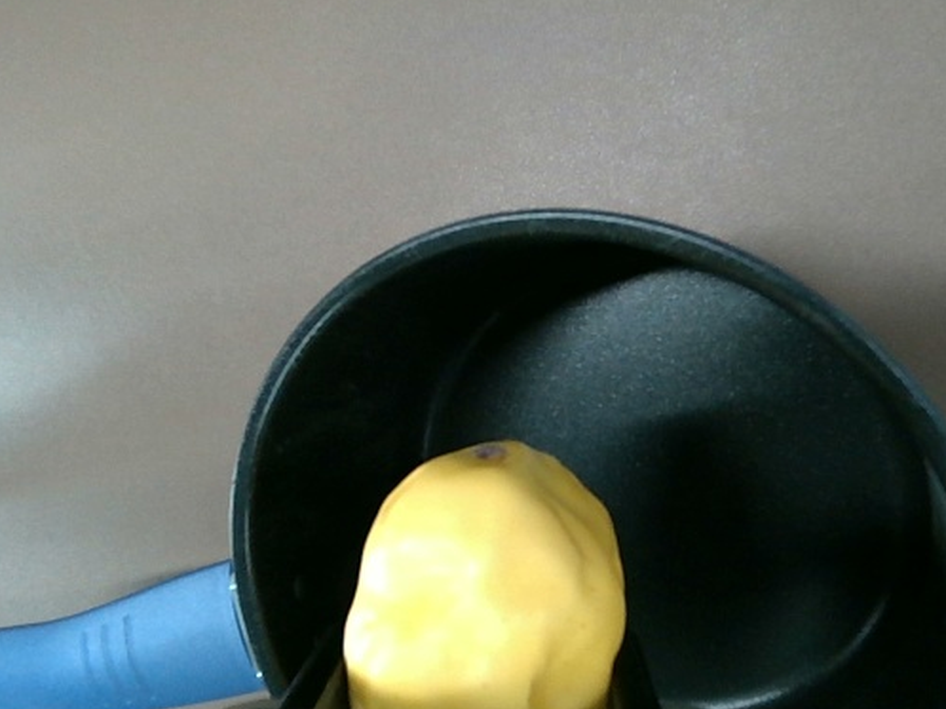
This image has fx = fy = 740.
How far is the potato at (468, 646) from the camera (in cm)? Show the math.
True size ≈ 4.8 cm
Endpoints: (344, 646), (620, 646)
Apparent size = 620 - 344 = 276 px
Depth = focal length * true size / apparent size = 740 * 4.8 / 276 = 12.9 cm
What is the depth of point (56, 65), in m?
0.294
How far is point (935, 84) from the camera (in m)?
0.186
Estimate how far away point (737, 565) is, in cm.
20.8
